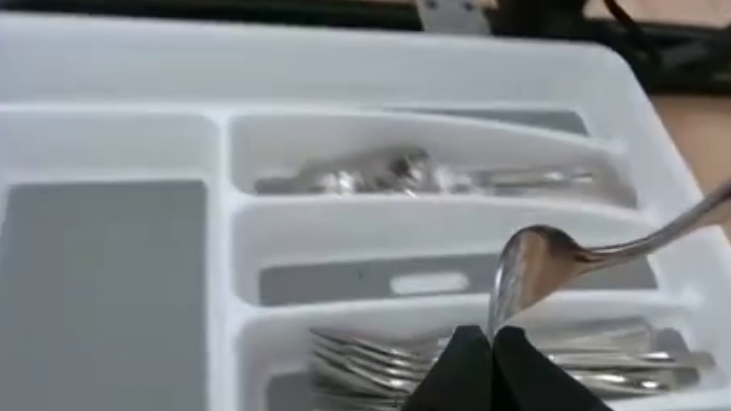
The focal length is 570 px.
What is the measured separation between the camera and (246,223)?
0.915 ft

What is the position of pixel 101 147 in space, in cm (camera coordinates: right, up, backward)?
(-13.6, 2.9, -31.8)

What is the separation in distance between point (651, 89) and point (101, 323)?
41.8cm

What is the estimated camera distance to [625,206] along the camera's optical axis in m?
0.348

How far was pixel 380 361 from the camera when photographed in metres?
0.261

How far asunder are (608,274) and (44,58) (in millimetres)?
335

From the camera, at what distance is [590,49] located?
1.269ft

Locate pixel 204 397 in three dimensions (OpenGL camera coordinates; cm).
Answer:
(-7.2, -8.7, -25.9)

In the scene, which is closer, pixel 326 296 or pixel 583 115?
pixel 326 296

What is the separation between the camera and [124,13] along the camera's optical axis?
0.406 meters

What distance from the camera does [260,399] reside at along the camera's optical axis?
24.4 cm

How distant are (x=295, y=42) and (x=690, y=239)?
26.0 cm

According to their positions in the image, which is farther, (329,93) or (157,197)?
(329,93)

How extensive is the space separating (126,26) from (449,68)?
190 millimetres

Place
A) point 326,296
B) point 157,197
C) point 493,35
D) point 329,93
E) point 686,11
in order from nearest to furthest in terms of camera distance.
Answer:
point 326,296, point 157,197, point 329,93, point 493,35, point 686,11

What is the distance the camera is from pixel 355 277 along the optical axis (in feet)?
0.999

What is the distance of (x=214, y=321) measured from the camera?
0.833 feet

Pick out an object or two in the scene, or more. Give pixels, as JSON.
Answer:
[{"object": "fork", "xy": [613, 255]}]
